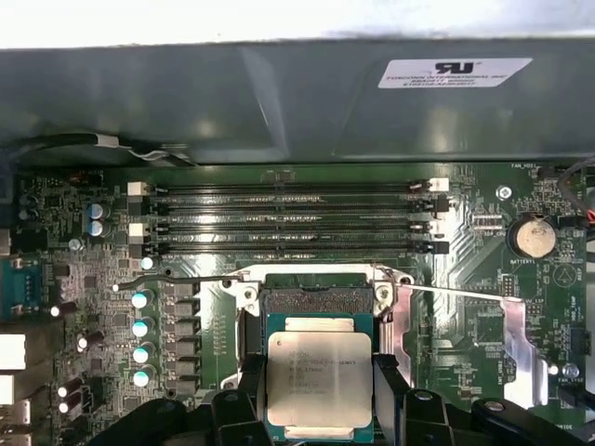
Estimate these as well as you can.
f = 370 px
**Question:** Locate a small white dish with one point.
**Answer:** Small white dish not visible.

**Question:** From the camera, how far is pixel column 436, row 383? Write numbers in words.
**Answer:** Twenty centimetres.

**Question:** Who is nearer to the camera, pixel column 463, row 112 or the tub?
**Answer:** Not found.

